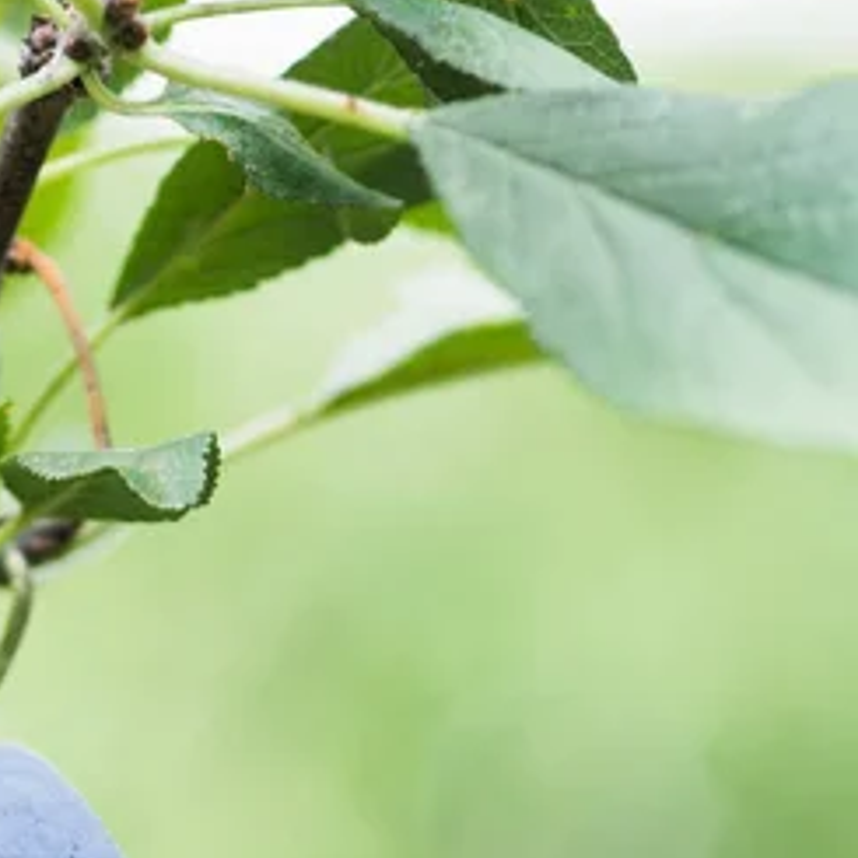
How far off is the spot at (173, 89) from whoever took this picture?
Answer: The range from the camera to the spot at (173, 89) is 11.7 inches.
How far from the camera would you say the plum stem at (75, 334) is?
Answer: The image puts the plum stem at (75, 334) at a depth of 12.7 inches.
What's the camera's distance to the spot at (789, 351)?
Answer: The range from the camera to the spot at (789, 351) is 9.8 inches.
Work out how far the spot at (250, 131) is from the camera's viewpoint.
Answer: The distance from the camera to the spot at (250, 131) is 11.4 inches.
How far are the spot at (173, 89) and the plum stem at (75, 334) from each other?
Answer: Measured in 3D, the distance from the spot at (173, 89) to the plum stem at (75, 334) is 1.2 inches.
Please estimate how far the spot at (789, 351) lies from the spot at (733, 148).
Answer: distance from the spot at (789, 351) to the spot at (733, 148) is roughly 0.8 inches
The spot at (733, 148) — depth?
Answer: The image puts the spot at (733, 148) at a depth of 10.3 inches.
